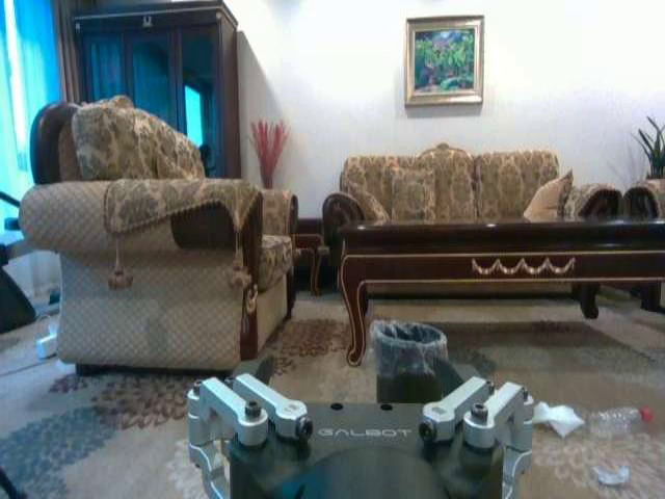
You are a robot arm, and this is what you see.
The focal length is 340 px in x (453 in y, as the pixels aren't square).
Between the bin located at (407, 359) and the spot at (269, 180), the nearer to the camera turns out to be the bin located at (407, 359).
The camera sees the spot at (182, 94) at a depth of 333 centimetres.
The camera's distance to the paper located at (558, 417) comes out to 110 centimetres.
